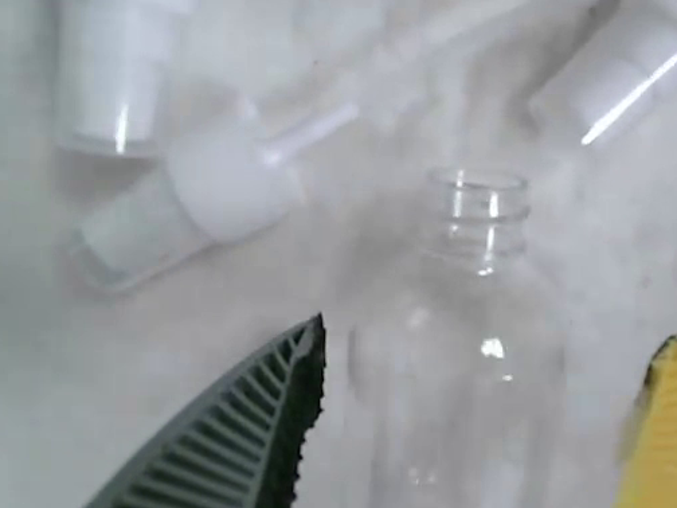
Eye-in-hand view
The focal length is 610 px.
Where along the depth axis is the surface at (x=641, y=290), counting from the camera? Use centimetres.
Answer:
13.6 cm
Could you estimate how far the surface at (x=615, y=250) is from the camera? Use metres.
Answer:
0.133 m
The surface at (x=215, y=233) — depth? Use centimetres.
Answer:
12.1 cm
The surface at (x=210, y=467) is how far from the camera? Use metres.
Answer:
0.092 m
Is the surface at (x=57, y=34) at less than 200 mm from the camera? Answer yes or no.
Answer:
yes
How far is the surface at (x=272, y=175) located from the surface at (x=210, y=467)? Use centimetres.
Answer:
5.2 cm
